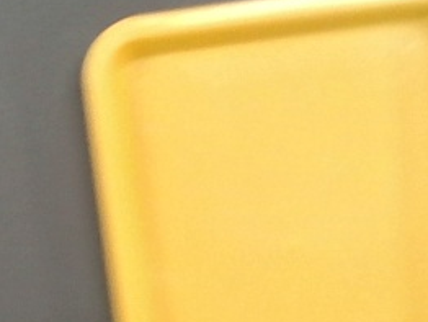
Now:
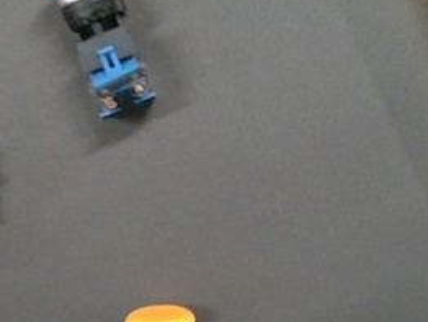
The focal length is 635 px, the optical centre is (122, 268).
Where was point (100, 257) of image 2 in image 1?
out of view
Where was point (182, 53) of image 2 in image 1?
out of view
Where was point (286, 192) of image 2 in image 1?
out of view
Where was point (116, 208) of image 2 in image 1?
out of view
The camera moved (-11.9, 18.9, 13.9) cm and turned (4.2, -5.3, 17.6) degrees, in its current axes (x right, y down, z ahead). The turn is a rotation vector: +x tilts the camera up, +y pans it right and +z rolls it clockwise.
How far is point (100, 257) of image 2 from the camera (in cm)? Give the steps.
Same point in image 1: out of view, so can't triangulate
Depth by eye ≈ 36.8 cm
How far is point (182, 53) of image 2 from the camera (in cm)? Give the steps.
Same point in image 1: out of view, so can't triangulate
Depth by eye ≈ 34.7 cm
